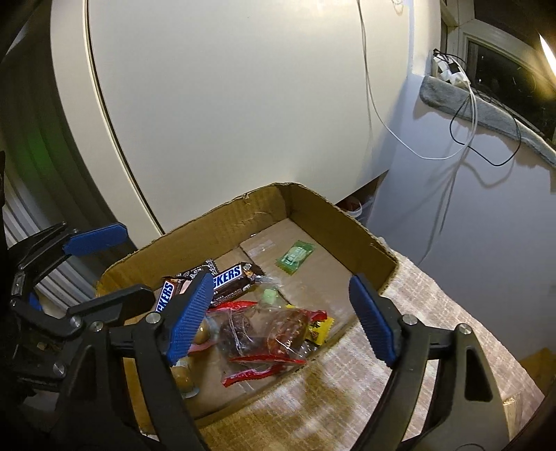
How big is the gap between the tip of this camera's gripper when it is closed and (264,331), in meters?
0.051

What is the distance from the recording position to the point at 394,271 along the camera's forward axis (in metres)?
0.157

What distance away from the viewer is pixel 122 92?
13.5cm

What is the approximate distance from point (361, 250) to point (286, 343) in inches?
4.60

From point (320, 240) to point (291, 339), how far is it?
13.8cm

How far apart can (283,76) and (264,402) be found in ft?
1.177

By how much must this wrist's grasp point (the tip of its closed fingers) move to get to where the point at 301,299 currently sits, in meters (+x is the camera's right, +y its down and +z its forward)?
(0.021, 0.045, 0.075)

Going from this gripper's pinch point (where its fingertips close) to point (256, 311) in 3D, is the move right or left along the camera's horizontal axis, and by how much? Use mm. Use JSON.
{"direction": "left", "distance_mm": 21}

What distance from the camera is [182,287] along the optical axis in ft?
0.636

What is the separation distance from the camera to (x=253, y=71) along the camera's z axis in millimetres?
208

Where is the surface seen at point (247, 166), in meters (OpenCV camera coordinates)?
(-0.044, -0.074, 0.288)

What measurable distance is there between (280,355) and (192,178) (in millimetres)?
215

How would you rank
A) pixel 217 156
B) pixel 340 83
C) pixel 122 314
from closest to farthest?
1. pixel 122 314
2. pixel 217 156
3. pixel 340 83

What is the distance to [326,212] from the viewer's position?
22.6 cm

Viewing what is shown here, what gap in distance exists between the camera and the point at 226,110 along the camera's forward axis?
8.68 inches

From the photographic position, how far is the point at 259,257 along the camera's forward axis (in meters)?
0.243

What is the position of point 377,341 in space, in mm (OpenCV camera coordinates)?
(40, 50, 70)

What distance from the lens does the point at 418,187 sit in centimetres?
53.7

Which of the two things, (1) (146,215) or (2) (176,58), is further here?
(1) (146,215)

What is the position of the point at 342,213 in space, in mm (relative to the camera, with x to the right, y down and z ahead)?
(63, -5, 206)

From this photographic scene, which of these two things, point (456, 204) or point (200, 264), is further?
point (456, 204)

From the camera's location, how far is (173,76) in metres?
0.159

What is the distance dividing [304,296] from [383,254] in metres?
0.088

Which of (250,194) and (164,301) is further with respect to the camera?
(250,194)

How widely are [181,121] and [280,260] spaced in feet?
0.621

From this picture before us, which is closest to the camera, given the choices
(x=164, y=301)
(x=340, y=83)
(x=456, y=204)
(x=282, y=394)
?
(x=282, y=394)

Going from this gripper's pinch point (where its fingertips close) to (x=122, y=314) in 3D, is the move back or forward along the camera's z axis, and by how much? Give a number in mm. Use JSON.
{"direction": "back", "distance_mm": 52}
